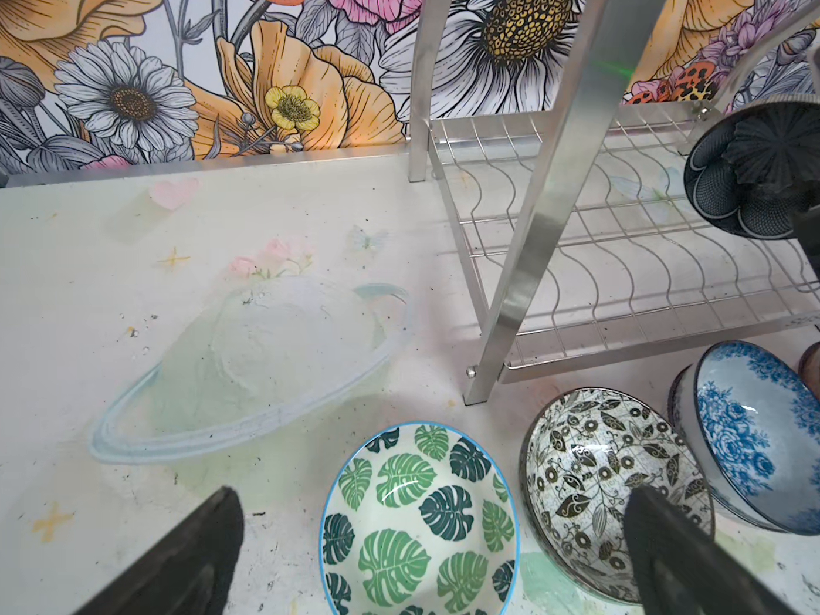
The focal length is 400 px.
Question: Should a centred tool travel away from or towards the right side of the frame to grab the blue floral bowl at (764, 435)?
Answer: Towards

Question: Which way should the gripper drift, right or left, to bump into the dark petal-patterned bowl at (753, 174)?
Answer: Right

